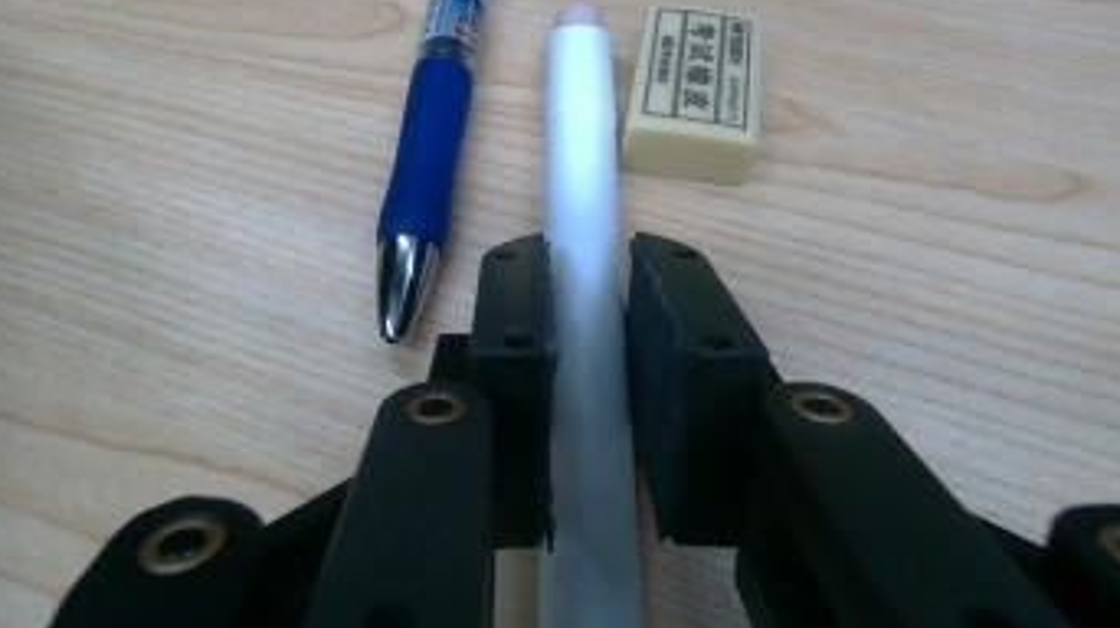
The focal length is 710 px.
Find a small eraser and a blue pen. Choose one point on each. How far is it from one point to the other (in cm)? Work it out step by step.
Small eraser: at (692, 99), depth ≈ 12.3 cm
Blue pen: at (414, 220), depth ≈ 11.5 cm
Difference in the image plane ≈ 5.1 cm
Depth difference = 12.3 - 11.5 = 0.8 cm
Straight-line distance = √(difference in the image plane² + depth difference²) = √(5.1² + 0.8²) = 5.2 cm
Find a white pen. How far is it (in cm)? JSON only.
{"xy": [591, 583], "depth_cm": 7.7}
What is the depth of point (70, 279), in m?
0.12
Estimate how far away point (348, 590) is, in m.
0.05
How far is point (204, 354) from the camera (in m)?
0.11
